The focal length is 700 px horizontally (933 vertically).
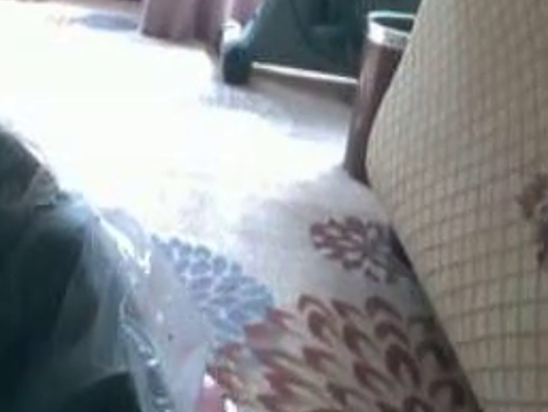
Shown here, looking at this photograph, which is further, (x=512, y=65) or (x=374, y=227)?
(x=374, y=227)

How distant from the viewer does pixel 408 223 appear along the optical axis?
1.120 meters

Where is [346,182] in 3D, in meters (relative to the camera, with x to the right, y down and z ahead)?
(0.148, -0.036, 1.570)

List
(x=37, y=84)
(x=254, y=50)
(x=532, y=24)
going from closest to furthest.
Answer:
1. (x=532, y=24)
2. (x=37, y=84)
3. (x=254, y=50)

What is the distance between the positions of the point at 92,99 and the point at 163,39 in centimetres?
69.0

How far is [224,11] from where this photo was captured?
242.8cm

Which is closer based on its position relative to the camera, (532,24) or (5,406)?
(5,406)

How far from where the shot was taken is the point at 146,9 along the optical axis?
242.3cm

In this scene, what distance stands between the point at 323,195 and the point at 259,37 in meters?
0.799

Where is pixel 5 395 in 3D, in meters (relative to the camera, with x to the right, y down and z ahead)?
(-0.081, 0.043, 0.199)

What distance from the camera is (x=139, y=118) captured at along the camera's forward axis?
1.676 m

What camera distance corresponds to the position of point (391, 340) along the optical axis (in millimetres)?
1073

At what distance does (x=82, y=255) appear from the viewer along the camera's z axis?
197 mm

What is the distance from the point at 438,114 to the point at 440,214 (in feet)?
0.475

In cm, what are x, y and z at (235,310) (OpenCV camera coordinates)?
(-5.9, 11.7, 104.8)

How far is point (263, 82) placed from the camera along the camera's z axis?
212.6cm

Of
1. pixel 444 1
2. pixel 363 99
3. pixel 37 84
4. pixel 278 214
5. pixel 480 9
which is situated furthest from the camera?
pixel 37 84

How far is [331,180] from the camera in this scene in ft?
5.153

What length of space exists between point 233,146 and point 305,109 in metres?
0.392

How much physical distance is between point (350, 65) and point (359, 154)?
693mm

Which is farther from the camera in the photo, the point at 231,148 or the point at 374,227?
the point at 231,148

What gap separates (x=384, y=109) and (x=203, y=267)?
41.2 cm

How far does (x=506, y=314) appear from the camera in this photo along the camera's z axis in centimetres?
81.6
